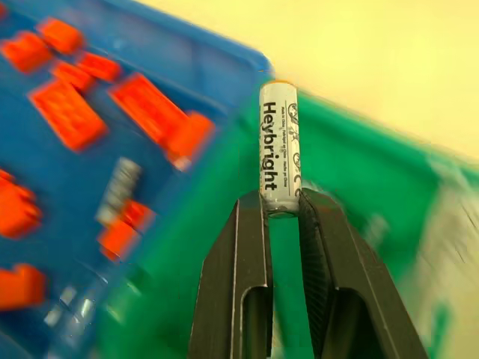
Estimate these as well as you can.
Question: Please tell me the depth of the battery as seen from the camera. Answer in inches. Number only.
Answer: 3.9

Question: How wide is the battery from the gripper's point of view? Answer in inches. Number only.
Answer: 0.5

